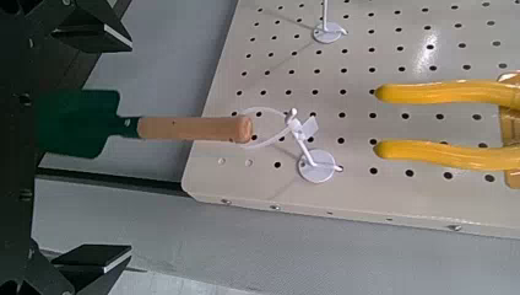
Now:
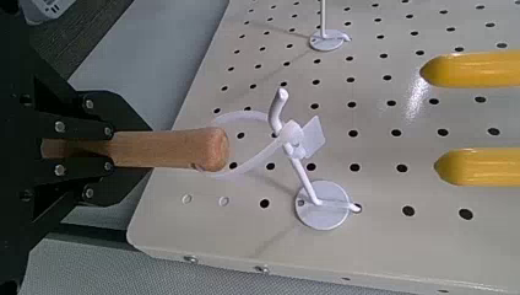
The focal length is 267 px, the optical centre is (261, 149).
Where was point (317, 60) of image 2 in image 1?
[318, 51]
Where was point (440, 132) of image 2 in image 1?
[404, 115]
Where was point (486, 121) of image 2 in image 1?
[435, 109]
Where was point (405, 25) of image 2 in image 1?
[392, 21]
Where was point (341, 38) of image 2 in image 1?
[339, 32]
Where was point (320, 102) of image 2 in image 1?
[319, 89]
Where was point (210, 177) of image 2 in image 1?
[239, 146]
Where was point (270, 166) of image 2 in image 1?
[281, 139]
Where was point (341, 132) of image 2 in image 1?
[333, 113]
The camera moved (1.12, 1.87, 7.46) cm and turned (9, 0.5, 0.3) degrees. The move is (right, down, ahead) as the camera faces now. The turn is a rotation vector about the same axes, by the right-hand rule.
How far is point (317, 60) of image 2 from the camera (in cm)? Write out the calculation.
Match in image 1: (318, 51)
Lens distortion: small
Corrected for the turn = (318, 51) rotated by (-9, -0.5, -0.3) degrees = (313, 96)
Parallax in y = 96 - 60 = 36 px
Pixels from centre = 96 - 149 = -53 px
Depth = (focal length * move down - pixels from centre * move ahead) / parallax = (267 * 1.87 - (-53) * 7.46) / 36 = (499.29 - (-395.38)) / 36 = 894.67 / 36 = 24.9 cm
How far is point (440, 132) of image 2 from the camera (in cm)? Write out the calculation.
Match in image 1: (404, 115)
Lens distortion: small
Corrected for the turn = (404, 115) rotated by (-9, -0.5, -0.3) degrees = (400, 156)
Parallax in x = 400 - 440 = -40 px
Pixels from centre = 400 - 261 = 139 px
Depth = (focal length * move right - pixels from centre * move ahead) / parallax = (267 * 1.12 - 139 * 7.46) / (-40) = (299.04 - 1036.94) / (-40) = -737.9 / (-40) = 18.4 cm
